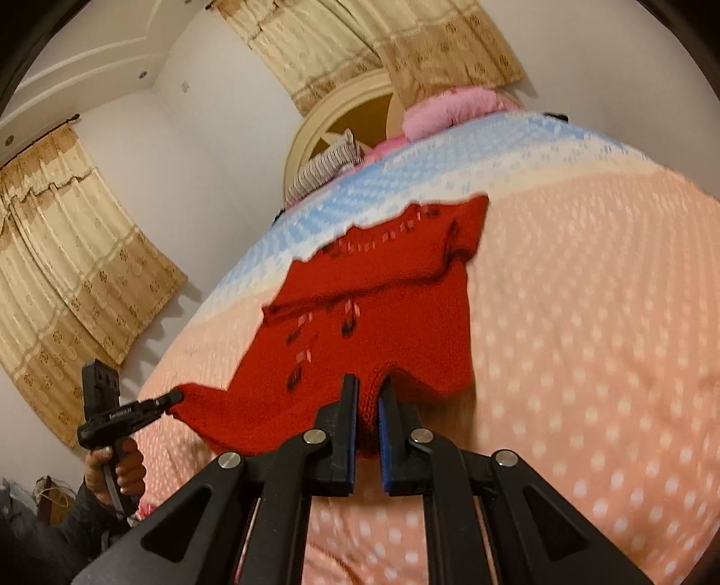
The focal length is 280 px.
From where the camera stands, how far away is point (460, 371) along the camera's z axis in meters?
0.194

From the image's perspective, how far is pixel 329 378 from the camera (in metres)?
0.274

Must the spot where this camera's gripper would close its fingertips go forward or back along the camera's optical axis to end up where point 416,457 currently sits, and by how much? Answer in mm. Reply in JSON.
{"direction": "back", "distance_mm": 60}

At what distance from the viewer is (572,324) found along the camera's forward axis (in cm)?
16.2

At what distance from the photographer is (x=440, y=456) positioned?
6.5 centimetres

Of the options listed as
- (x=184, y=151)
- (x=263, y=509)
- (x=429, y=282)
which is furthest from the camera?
(x=184, y=151)

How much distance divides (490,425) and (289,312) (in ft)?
1.221

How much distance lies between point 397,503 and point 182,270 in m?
2.218

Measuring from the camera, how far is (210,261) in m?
2.034

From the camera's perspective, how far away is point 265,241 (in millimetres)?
1281

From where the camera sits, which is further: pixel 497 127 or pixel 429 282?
pixel 497 127

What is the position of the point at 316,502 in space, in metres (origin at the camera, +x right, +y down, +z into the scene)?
(-0.036, 0.153, 0.179)

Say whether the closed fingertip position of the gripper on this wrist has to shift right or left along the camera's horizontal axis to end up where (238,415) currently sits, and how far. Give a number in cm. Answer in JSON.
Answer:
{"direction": "left", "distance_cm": 13.7}

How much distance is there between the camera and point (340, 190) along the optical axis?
44.08 inches

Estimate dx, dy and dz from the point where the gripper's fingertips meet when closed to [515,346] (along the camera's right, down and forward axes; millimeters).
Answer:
(113, -9, 53)

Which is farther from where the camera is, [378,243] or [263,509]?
[378,243]

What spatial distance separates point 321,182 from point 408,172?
1.066 m

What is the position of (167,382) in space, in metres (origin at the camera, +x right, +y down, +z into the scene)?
(-0.558, 0.208, 0.631)

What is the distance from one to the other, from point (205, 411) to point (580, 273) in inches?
16.42

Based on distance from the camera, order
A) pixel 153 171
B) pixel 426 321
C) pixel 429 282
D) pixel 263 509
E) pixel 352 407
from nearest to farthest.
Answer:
pixel 263 509
pixel 352 407
pixel 426 321
pixel 429 282
pixel 153 171

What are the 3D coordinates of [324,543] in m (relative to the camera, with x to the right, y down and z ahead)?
(-0.028, 0.177, 0.152)

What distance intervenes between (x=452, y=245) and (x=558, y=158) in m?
0.345

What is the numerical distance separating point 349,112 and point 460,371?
1962mm

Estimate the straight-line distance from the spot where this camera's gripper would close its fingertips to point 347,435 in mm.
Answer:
52

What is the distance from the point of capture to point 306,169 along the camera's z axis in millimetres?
1708

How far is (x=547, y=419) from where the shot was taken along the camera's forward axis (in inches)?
5.28
